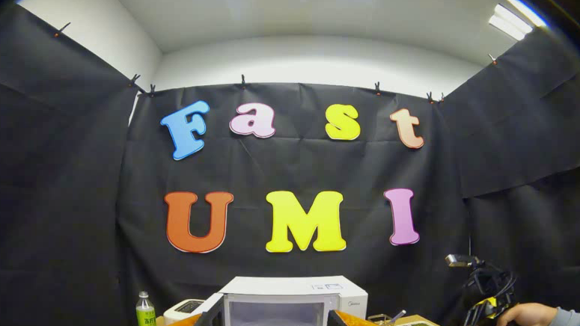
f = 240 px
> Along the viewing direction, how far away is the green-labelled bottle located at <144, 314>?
I'd estimate 458 millimeters.
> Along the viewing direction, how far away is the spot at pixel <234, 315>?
I'd estimate 532 millimeters.
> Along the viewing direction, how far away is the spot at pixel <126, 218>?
I'd estimate 867 millimeters.
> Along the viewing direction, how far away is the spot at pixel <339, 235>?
I'd estimate 956 millimeters.
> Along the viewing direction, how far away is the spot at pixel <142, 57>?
I'd estimate 1687 millimeters.
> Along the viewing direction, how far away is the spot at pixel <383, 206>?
I'd estimate 1015 millimeters.
